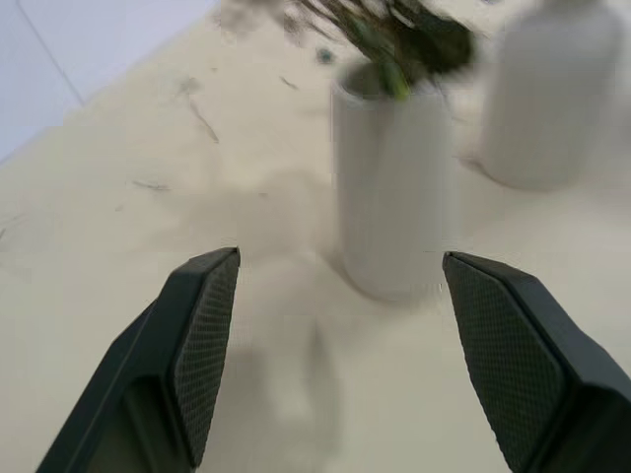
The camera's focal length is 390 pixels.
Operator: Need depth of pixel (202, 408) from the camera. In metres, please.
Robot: Estimated at 0.071m.
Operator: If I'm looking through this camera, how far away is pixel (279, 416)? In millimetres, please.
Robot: 199mm from the camera.
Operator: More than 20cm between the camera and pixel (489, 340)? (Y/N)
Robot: N.
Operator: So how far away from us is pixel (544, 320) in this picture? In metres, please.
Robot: It's about 0.066m away.
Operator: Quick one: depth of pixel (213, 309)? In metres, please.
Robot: The depth is 0.078m.
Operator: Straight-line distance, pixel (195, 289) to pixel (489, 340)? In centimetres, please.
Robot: 6.0cm
